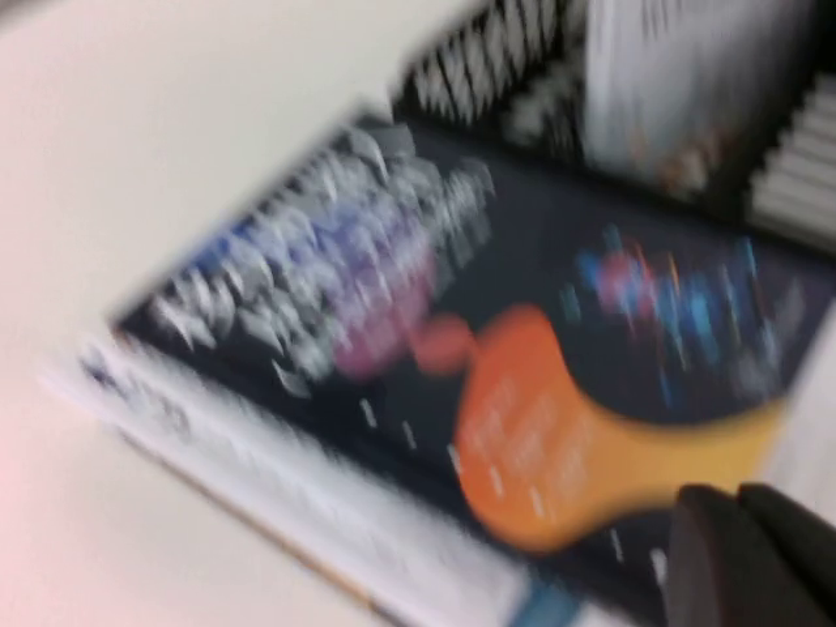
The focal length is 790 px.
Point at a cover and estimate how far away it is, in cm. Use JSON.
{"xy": [544, 352], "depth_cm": 30.4}
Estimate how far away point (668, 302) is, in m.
0.314
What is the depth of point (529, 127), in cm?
51.0
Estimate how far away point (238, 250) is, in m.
0.347
